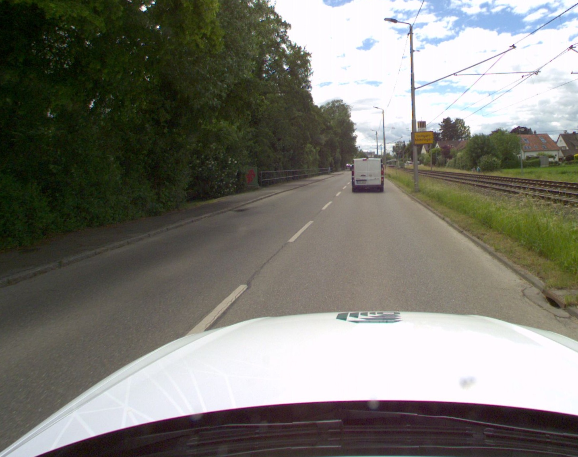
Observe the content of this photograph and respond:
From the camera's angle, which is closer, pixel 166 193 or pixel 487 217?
pixel 487 217

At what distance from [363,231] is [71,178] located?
793 cm

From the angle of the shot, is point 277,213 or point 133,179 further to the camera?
point 133,179

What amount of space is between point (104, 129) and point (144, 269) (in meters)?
6.65

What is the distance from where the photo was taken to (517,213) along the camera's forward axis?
6733 millimetres

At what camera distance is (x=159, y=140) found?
600 inches

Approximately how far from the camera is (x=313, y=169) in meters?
56.8

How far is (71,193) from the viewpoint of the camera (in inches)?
452

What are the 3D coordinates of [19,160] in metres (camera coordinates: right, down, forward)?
(-6.61, -1.78, 11.20)

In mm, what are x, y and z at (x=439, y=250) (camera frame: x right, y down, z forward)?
(2678, 405, 6664)

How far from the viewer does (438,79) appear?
58.8 feet

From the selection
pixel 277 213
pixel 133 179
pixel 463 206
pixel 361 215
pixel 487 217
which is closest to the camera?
pixel 487 217

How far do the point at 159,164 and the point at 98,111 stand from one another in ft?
14.9

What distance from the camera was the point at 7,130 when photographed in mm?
10600

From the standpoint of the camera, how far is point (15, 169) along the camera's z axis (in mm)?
11129

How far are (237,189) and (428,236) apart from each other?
21728mm

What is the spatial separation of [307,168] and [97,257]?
150 feet

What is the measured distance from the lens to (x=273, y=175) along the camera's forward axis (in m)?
35.0

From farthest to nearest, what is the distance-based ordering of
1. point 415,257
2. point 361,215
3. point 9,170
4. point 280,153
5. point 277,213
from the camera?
point 280,153, point 277,213, point 361,215, point 9,170, point 415,257

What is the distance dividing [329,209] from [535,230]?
8401 mm

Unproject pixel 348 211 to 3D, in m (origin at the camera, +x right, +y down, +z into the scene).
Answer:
(2.05, -0.53, 12.99)

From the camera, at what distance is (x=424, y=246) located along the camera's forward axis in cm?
698

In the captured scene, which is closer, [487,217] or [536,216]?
[536,216]
